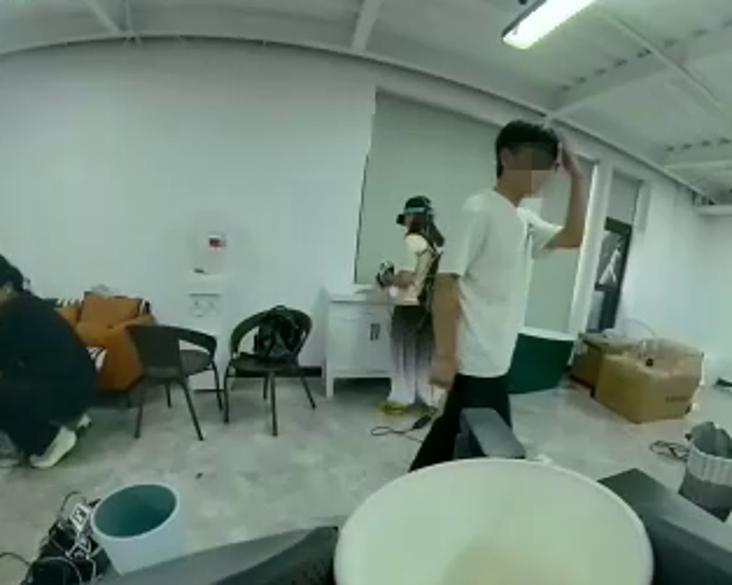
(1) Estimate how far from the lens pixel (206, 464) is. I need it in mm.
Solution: Around 1615 mm
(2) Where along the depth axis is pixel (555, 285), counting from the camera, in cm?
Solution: Around 331.4 cm
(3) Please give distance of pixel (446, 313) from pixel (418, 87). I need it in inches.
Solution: Around 97.8 in
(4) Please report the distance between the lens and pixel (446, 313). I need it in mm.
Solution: Around 1069 mm
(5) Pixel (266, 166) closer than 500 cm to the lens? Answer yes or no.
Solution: Yes
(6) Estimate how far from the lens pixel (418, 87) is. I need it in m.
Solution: Around 2.811 m
